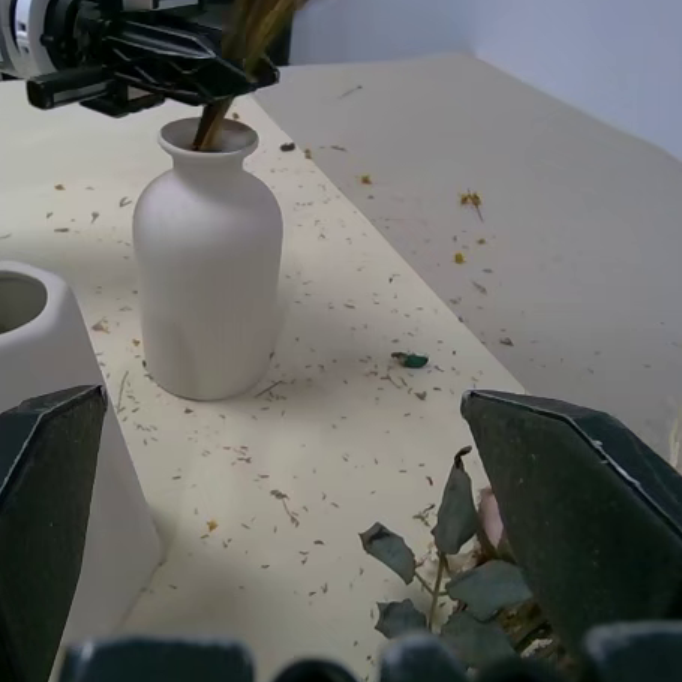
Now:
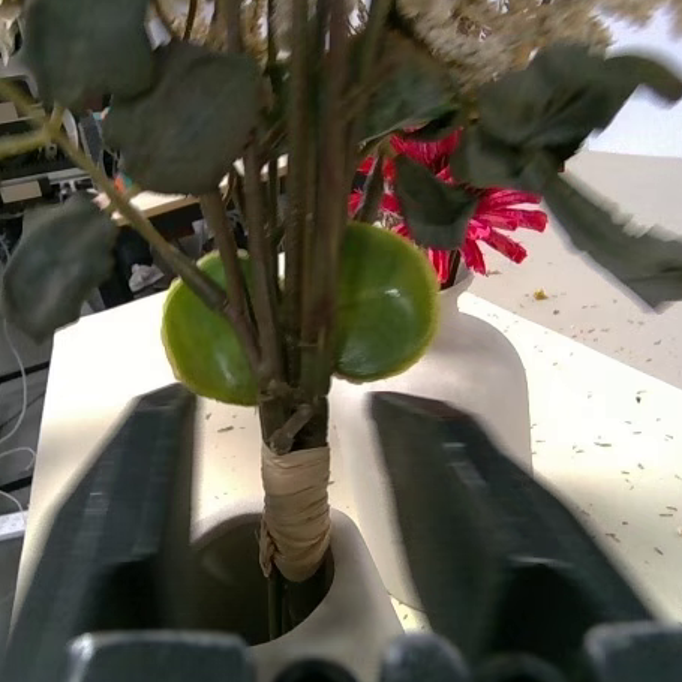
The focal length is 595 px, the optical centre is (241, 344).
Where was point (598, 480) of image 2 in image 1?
[333, 330]
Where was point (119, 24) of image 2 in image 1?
out of view
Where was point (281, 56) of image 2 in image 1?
out of view
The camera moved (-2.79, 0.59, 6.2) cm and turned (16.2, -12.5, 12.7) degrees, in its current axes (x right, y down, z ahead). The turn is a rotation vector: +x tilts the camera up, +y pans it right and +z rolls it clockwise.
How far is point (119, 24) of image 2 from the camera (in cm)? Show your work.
Match in image 1: out of view, so can't triangulate
Depth ≈ 6.6 cm
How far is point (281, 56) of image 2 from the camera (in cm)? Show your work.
Match in image 1: out of view, so can't triangulate
Depth ≈ 7.2 cm
